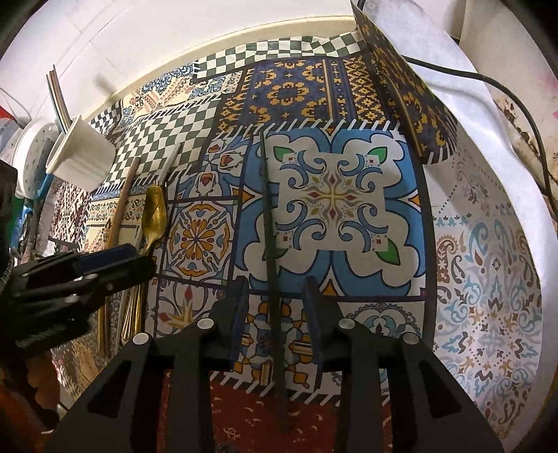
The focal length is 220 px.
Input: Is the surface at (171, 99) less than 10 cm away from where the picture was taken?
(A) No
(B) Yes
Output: (A) No
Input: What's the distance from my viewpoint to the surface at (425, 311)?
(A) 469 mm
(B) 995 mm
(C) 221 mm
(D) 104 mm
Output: (D) 104 mm
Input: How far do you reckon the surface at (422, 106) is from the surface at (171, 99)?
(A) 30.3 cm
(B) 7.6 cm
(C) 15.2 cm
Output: (A) 30.3 cm
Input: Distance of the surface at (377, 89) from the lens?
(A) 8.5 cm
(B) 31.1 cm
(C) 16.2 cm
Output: (C) 16.2 cm
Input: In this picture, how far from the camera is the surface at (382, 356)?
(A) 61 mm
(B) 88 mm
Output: (A) 61 mm
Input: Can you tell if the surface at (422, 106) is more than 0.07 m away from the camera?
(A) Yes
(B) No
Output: (A) Yes
